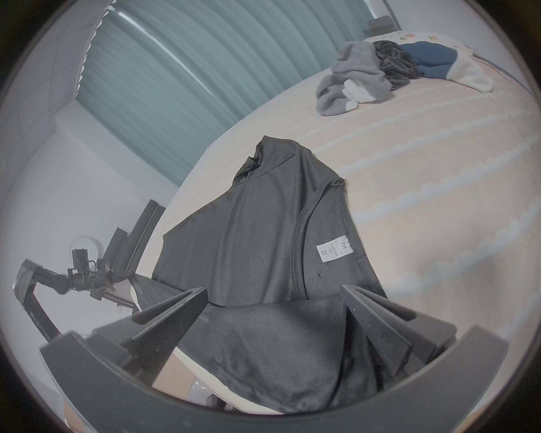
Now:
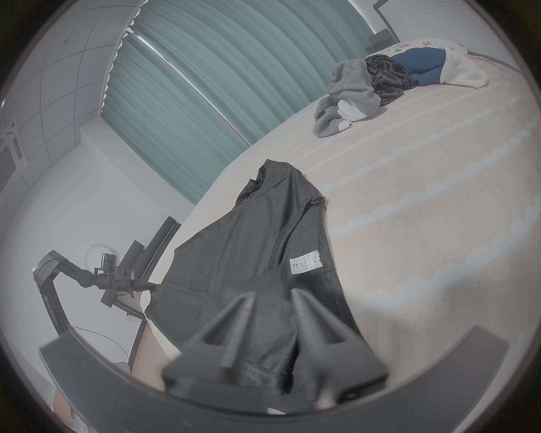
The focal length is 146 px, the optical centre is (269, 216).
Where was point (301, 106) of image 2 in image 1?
[293, 82]
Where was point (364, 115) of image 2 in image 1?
[373, 98]
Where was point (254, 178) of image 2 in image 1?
[252, 155]
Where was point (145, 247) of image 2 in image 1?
[129, 233]
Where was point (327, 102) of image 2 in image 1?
[331, 80]
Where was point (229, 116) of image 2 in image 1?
[215, 91]
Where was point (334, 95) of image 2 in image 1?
[340, 74]
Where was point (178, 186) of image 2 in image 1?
[160, 167]
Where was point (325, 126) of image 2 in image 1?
[329, 104]
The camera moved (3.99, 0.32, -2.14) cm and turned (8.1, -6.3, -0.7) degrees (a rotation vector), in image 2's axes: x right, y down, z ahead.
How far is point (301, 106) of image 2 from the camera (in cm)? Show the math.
Same point in image 1: (293, 82)
Lens distortion: too large to triangulate
Estimated depth ~ 118.9 cm
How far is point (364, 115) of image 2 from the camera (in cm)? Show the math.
Same point in image 1: (373, 98)
Lens distortion: too large to triangulate
Estimated depth ~ 23.5 cm
